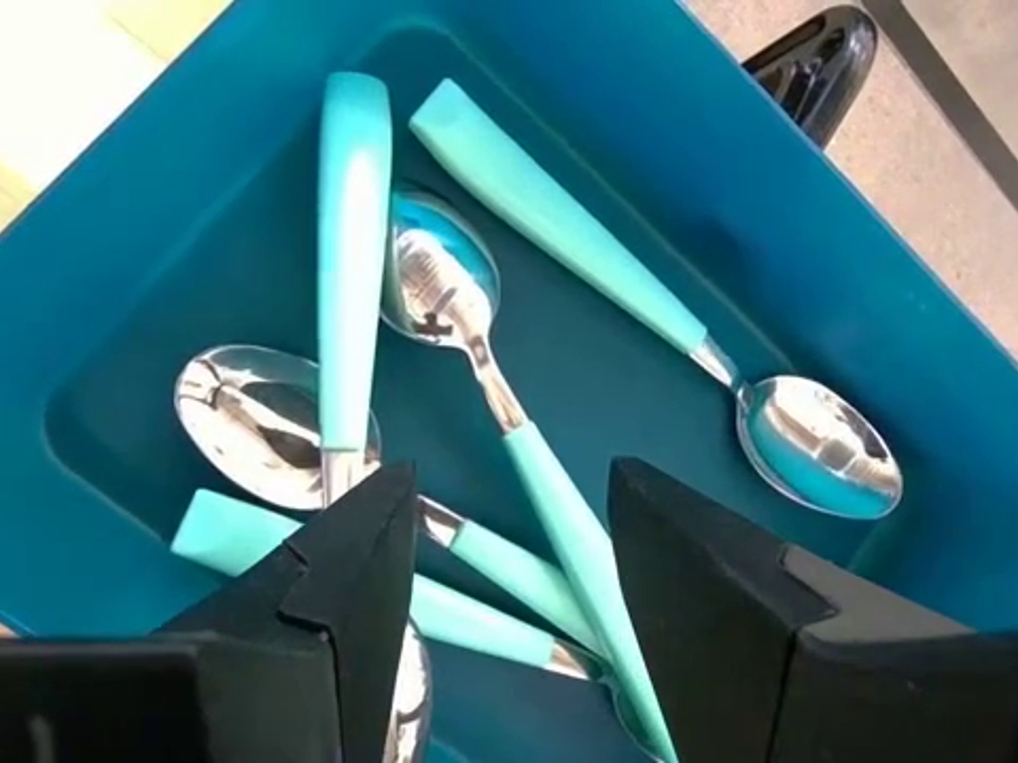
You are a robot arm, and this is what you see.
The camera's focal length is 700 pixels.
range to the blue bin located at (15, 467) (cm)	17.2
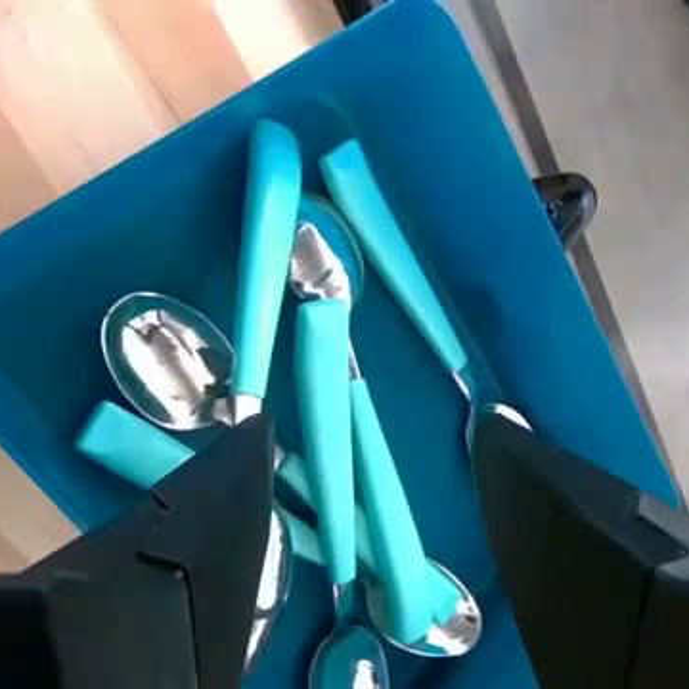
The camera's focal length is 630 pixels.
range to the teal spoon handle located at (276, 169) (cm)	22.2
